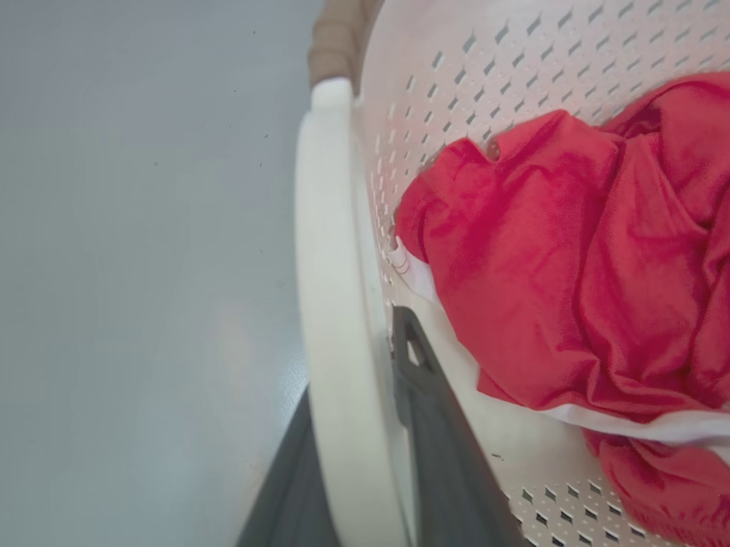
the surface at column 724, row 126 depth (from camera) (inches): 6.3
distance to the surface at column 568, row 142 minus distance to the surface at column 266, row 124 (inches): -1.6
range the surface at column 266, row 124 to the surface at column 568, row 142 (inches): 6.4
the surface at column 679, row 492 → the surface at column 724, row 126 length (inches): 6.5
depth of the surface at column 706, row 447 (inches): 5.6
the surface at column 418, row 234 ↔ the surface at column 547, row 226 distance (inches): 2.6
